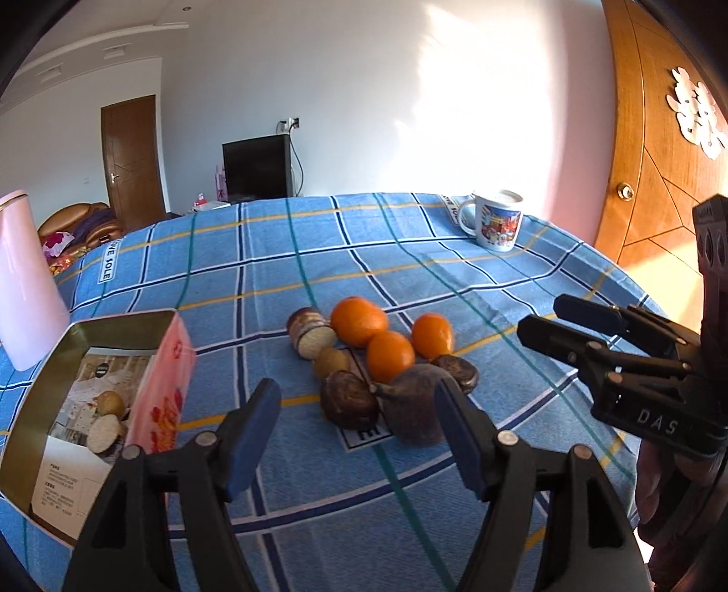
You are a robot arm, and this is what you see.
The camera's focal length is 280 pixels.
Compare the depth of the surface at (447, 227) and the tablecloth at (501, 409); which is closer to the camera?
the tablecloth at (501, 409)
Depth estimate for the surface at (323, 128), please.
1.329 m
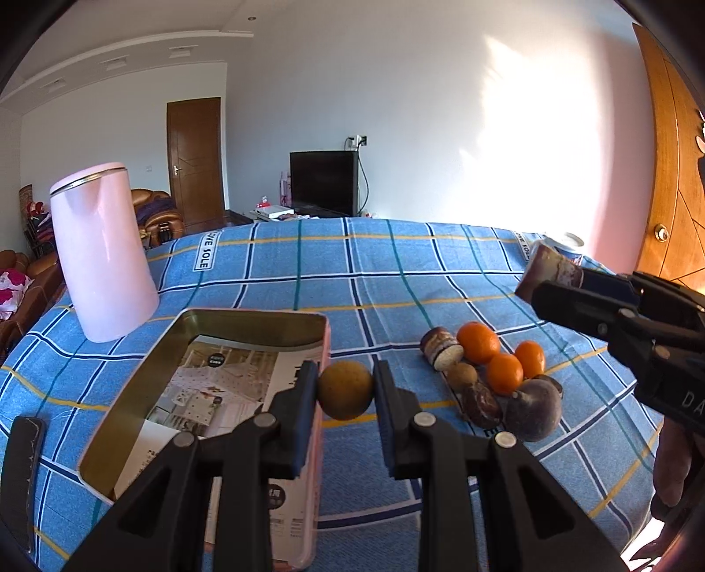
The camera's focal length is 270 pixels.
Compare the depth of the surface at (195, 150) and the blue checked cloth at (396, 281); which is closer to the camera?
the blue checked cloth at (396, 281)
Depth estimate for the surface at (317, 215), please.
1.879 m
